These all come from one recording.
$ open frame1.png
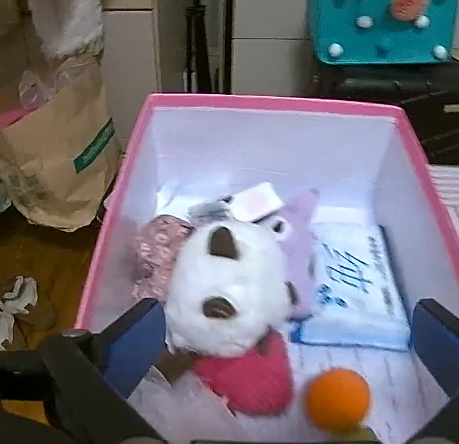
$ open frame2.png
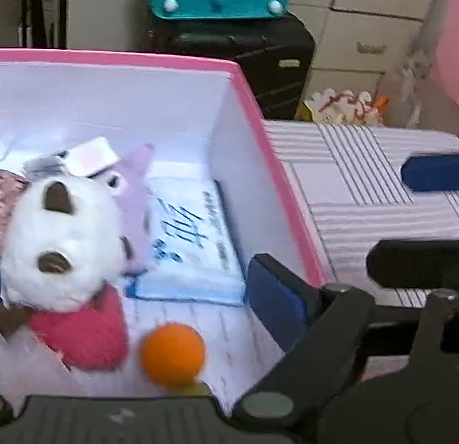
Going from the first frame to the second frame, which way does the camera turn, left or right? right
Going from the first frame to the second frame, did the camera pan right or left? right
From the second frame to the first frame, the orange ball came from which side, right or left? left
